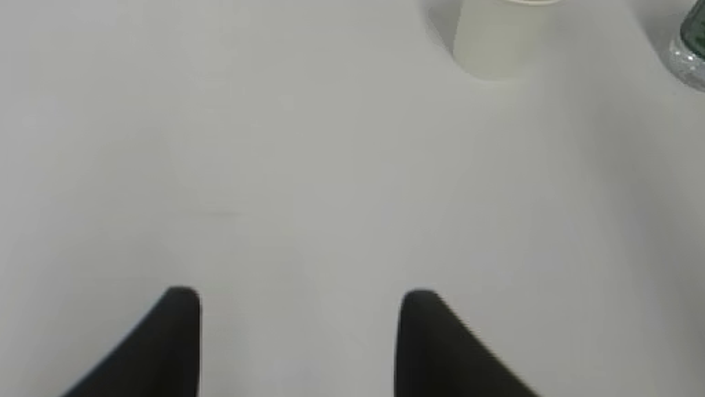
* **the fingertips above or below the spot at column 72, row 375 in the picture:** above
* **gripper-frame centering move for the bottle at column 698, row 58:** 27.2 centimetres to the right; 4.4 centimetres down
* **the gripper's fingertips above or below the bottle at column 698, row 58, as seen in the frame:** below
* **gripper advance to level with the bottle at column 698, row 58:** 35.6 centimetres
